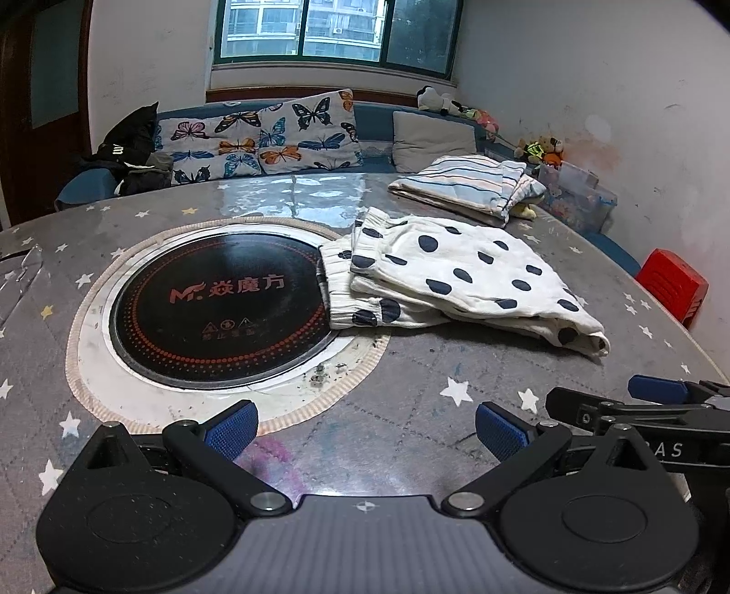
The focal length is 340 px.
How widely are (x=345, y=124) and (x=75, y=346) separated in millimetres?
1882

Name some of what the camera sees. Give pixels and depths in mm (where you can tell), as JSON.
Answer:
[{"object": "grey star-patterned table", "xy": [411, 411], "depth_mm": 221}, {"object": "red stool", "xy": [671, 283]}, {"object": "round black cooktop", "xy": [219, 306], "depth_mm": 282}, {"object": "folded striped garment", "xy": [470, 183], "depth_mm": 502}]

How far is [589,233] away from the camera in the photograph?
59.04 inches

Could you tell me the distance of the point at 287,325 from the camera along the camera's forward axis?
274mm

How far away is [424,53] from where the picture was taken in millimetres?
2287

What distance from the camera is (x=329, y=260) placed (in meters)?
0.301

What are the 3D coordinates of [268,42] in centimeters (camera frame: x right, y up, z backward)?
(-76.0, 215.6, -189.3)

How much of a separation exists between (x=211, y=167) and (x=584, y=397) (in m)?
1.766

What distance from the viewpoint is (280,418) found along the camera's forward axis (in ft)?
0.671

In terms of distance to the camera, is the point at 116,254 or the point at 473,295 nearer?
the point at 473,295

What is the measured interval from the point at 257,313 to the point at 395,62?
298.9cm

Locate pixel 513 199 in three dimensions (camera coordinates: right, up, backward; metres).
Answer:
(0.232, 0.193, -0.482)

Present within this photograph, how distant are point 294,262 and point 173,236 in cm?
17.6

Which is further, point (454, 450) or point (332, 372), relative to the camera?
point (332, 372)

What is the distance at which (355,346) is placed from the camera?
0.262m

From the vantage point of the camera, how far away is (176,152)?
1413mm

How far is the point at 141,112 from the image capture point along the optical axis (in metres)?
1.275

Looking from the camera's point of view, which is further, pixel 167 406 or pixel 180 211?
pixel 180 211
